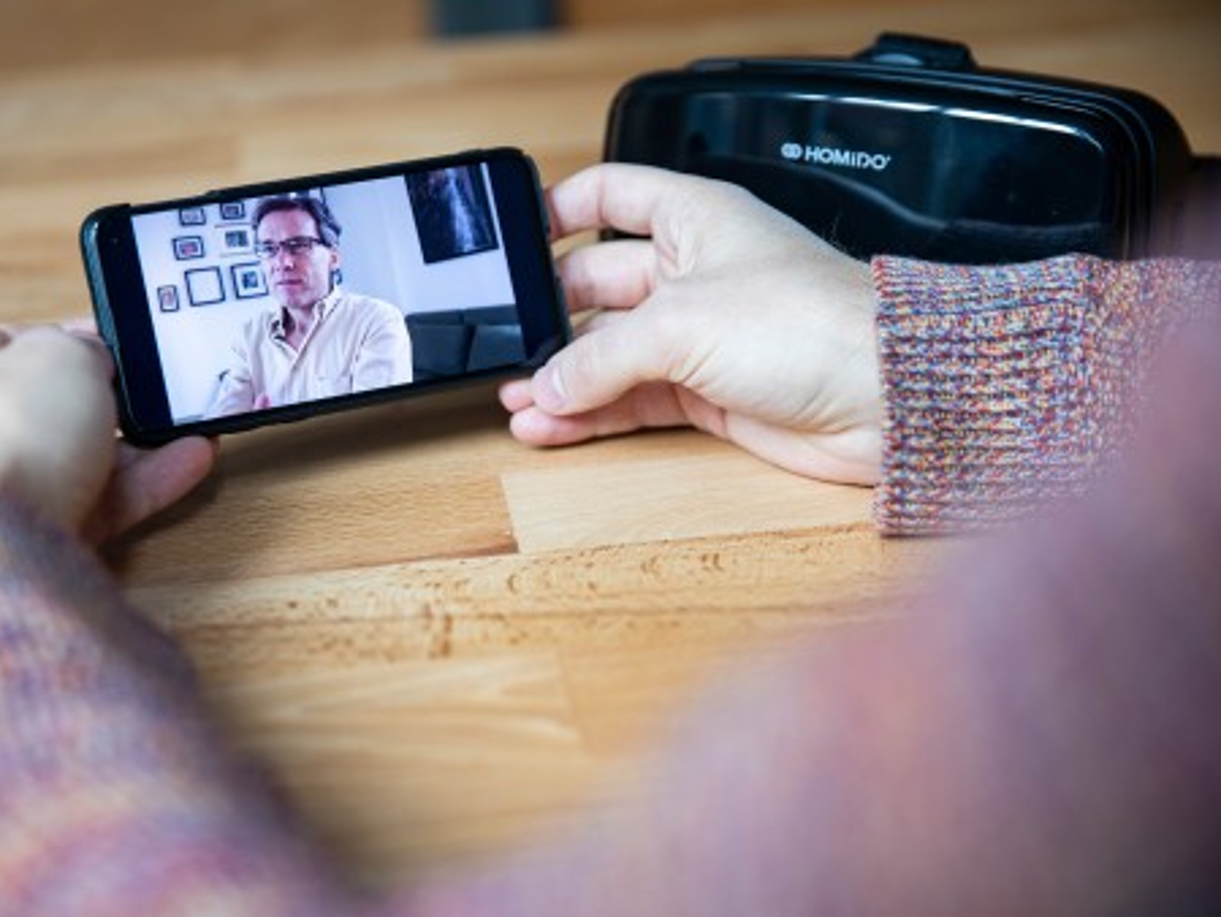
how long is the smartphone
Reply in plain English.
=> 0.145 metres.
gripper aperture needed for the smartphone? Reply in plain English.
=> Somewhere near 0.073 metres.
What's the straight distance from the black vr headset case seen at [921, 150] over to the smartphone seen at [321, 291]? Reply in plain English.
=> Roughly 0.217 metres in a straight line.
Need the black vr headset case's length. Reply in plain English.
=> About 0.201 metres, I think.
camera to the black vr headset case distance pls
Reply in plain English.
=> The depth is 0.928 metres.
